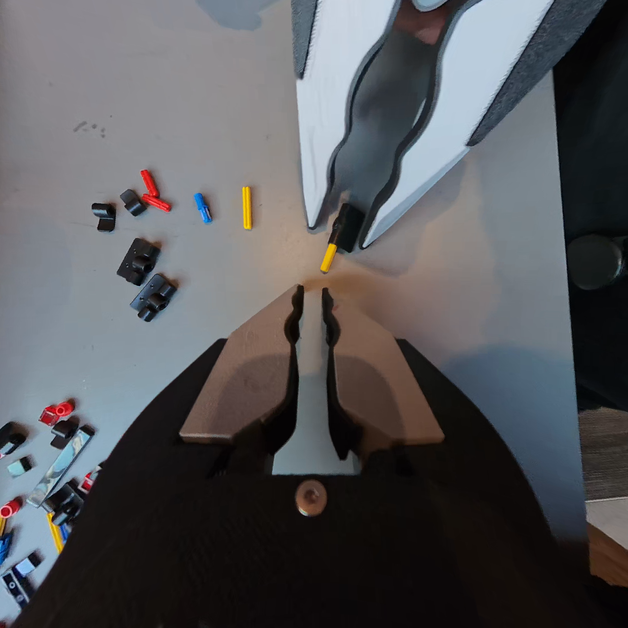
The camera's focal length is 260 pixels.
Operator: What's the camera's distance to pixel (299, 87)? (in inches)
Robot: 4.1 inches
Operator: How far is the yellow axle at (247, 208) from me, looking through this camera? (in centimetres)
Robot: 15.0 centimetres
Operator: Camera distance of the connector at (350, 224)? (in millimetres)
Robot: 151 millimetres
